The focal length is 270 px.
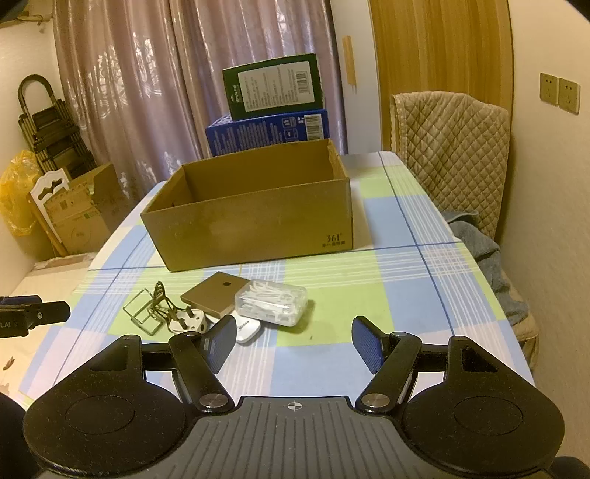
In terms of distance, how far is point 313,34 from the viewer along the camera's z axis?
1162mm

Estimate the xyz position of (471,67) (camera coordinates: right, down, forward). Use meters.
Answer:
(0.543, -0.574, 0.567)

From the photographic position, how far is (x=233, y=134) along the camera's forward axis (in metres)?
0.575

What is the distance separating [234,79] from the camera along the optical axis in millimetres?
491

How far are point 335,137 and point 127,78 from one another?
139.7cm

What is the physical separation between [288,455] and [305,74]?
597mm

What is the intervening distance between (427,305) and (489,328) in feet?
0.310

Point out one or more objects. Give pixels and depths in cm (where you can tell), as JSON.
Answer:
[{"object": "wire rack", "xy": [142, 311]}, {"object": "white plug", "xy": [190, 321], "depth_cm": 35.5}, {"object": "open cardboard box", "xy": [258, 225], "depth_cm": 41.5}, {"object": "quilted cover", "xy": [450, 147], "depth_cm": 68.4}, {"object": "white gadget", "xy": [249, 330], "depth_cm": 33.7}, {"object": "clear plastic case", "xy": [273, 300]}]

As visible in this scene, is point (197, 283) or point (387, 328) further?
point (197, 283)

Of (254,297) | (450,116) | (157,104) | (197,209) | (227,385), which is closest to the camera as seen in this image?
(227,385)

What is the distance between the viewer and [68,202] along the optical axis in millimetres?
1017

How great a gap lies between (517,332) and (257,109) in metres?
0.866

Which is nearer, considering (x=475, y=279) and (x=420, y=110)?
(x=475, y=279)

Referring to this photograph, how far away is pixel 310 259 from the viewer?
450 mm

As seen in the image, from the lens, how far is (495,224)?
0.786 metres

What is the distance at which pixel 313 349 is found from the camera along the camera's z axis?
0.319 meters

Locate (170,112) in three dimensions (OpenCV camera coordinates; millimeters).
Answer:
(-772, -892, 1439)

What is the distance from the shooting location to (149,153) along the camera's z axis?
1.603 metres
